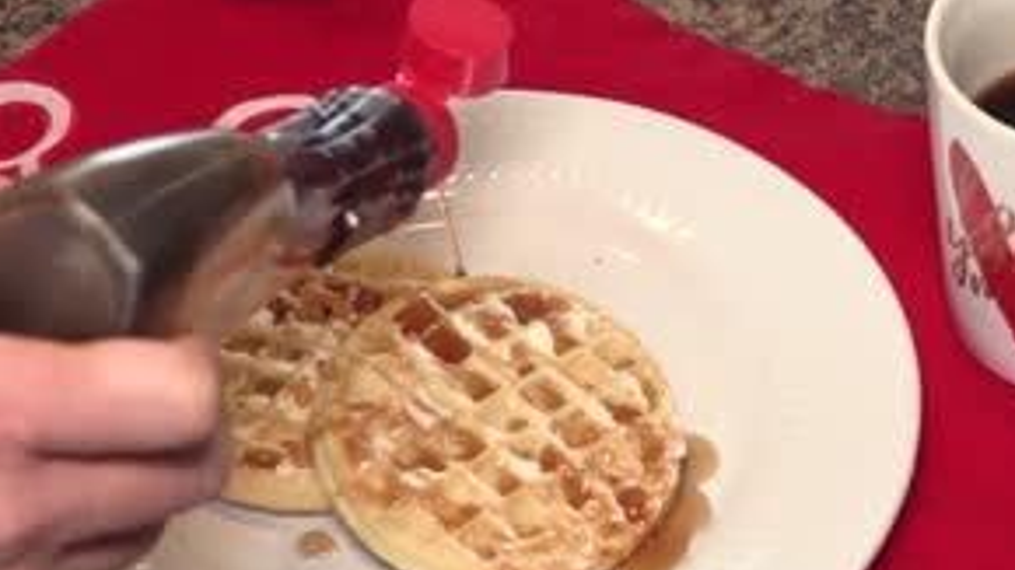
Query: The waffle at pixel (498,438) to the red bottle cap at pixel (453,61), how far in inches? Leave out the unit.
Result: 3.8
